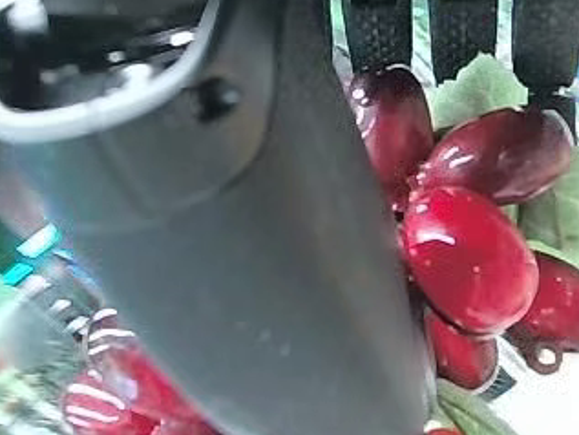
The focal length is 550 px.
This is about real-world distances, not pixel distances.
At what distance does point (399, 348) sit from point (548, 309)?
0.043 m

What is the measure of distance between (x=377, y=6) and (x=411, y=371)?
72 mm

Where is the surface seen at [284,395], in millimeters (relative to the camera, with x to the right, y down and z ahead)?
(0, 22, 74)

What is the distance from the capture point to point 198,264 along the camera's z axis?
5.9 centimetres

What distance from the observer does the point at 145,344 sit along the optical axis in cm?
7.0

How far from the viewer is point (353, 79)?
0.117 meters

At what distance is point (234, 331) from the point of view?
0.065 meters

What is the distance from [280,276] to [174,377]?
0.022 metres

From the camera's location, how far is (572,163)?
0.097 meters

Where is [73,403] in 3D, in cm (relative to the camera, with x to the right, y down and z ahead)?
(-4.6, 4.0, 13.9)

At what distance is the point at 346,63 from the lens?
4.76 inches

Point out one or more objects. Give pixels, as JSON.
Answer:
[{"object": "red grapes", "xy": [448, 223]}]

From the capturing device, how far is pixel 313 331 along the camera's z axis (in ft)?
0.219

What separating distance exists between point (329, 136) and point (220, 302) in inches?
0.83

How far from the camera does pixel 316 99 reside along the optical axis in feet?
0.194
